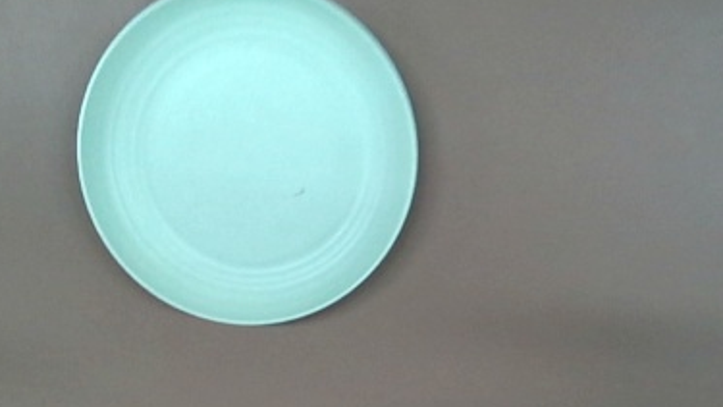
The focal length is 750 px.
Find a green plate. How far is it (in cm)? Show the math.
Pixel: (245, 130)
Opposite edges: (78, 150), (415, 150)
Span in the image = 415 - 78 = 337 px
Actual span ≈ 22.7 cm
Depth = focal length * actual span / span in the image = 750 * 22.7 / 337 = 50.5 cm
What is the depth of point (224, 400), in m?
0.562
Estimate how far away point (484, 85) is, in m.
0.503
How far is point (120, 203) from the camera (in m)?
0.516
